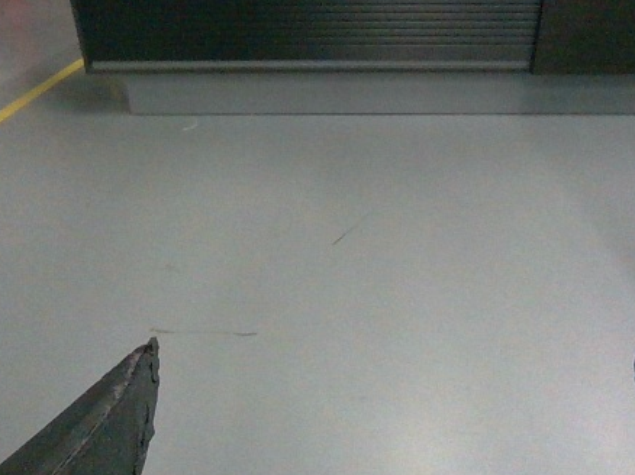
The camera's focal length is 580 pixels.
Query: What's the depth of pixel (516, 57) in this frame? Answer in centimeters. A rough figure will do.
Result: Maybe 169 centimeters.
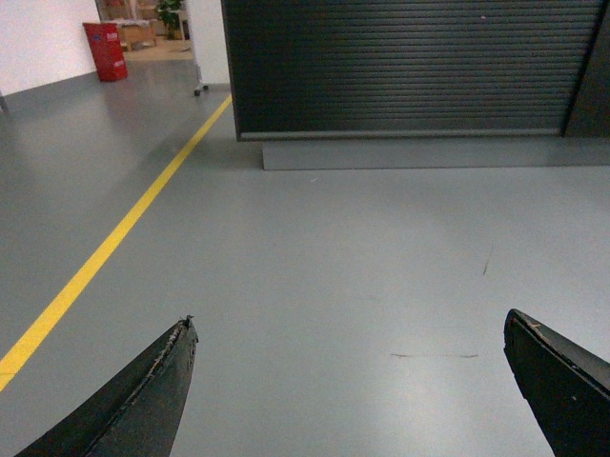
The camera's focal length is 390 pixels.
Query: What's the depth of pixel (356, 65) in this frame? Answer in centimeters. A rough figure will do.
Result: Maybe 144 centimeters.
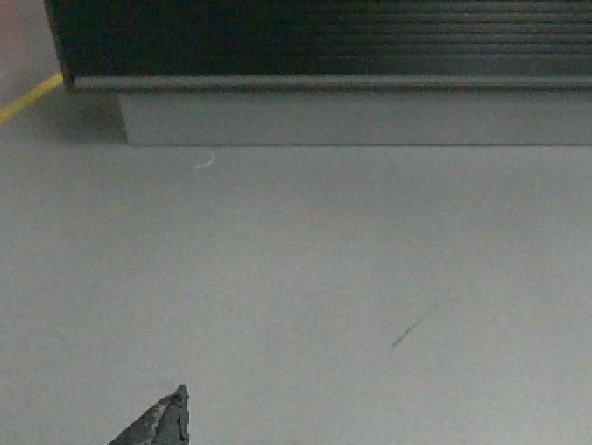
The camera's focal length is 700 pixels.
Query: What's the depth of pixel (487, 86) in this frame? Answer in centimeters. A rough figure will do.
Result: Maybe 155 centimeters.
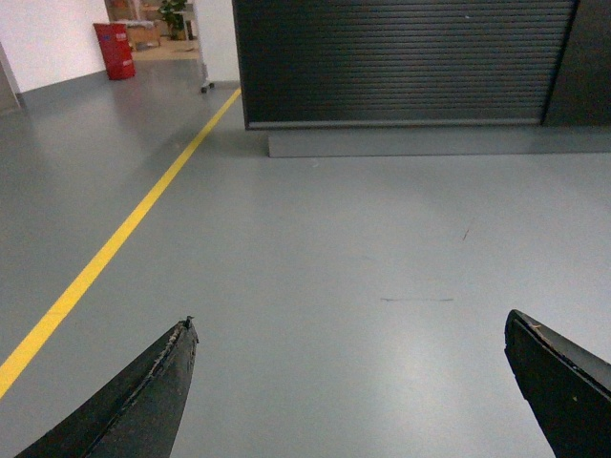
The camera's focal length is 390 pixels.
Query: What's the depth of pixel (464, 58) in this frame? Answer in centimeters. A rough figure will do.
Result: Maybe 160 centimeters.
